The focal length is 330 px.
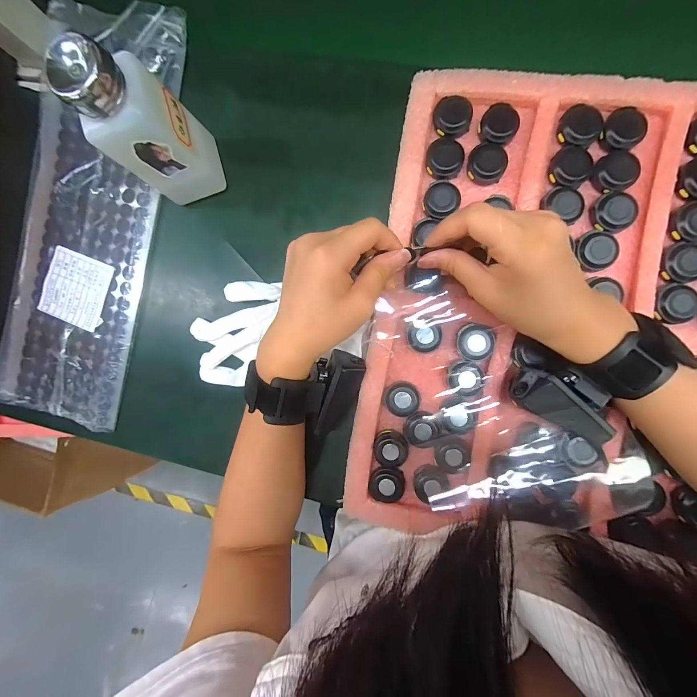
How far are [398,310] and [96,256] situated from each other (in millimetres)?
305

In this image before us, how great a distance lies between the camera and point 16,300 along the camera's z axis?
0.349 meters

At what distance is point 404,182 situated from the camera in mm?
271

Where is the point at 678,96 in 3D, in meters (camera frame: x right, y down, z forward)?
(0.244, -0.186, 0.246)

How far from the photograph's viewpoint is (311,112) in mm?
309

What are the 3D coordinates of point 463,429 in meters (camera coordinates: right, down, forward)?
(0.095, 0.067, 0.274)

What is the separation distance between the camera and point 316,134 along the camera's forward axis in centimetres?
30.7

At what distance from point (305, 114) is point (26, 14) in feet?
0.879

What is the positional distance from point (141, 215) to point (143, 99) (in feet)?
0.420

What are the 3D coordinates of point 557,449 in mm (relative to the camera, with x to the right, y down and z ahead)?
(165, 80, 262)

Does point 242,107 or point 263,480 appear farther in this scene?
point 242,107

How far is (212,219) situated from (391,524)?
32.2 cm

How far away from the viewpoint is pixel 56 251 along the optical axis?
1.101 feet

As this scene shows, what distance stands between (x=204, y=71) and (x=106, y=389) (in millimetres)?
320

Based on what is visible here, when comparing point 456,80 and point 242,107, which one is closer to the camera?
point 456,80

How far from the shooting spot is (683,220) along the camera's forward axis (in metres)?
0.246

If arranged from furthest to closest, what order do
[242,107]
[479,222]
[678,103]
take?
[242,107] → [678,103] → [479,222]

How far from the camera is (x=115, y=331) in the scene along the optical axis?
1.088ft

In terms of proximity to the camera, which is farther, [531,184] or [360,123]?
[360,123]

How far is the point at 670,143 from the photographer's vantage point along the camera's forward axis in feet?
0.817

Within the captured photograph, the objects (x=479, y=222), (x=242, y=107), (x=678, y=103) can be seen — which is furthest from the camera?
(x=242, y=107)

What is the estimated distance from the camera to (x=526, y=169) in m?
0.261

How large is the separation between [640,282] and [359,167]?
245 mm
